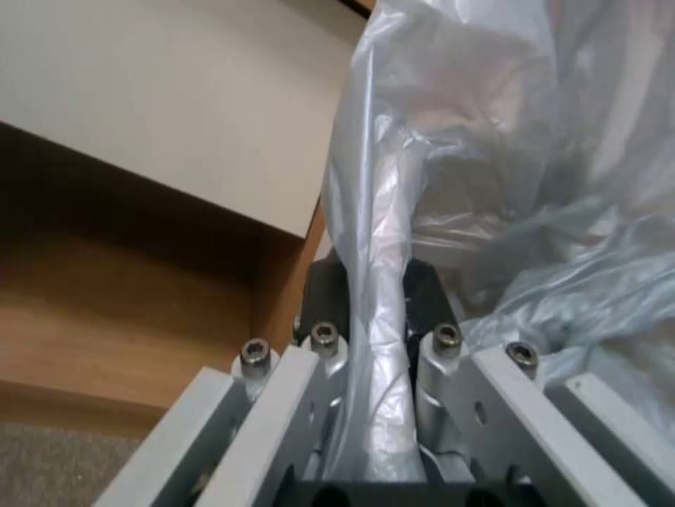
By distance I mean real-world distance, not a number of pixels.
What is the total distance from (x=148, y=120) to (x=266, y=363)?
212 mm

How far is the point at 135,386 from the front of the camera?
0.382 meters

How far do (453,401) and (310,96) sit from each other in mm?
208

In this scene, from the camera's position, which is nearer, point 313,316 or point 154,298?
point 313,316

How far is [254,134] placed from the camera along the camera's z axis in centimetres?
26.1

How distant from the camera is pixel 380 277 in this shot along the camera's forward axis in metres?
0.109

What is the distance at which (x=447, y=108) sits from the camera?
13.9cm

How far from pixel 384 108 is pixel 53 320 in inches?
17.37

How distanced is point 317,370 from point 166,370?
0.390 meters

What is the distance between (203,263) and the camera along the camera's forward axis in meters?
0.555

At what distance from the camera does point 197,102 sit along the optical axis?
0.244 meters

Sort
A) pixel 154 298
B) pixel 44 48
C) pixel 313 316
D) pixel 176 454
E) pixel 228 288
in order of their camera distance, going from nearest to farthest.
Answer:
1. pixel 176 454
2. pixel 313 316
3. pixel 44 48
4. pixel 154 298
5. pixel 228 288

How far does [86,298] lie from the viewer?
42.2 centimetres

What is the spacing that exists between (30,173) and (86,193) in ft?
0.234

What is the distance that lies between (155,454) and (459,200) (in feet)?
0.449

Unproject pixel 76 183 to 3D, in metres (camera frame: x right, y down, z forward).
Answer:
(-0.416, -0.084, 0.537)

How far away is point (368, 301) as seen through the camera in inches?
4.21

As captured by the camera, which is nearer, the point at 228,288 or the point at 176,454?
the point at 176,454

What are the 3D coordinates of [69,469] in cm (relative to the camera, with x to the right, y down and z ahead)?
(-28.9, 17.2, 36.4)

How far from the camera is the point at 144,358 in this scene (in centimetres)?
40.8

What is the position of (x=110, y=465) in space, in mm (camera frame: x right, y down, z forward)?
(-257, 177, 381)

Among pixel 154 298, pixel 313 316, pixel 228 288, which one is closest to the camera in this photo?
pixel 313 316

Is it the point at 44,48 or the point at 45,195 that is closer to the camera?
the point at 44,48
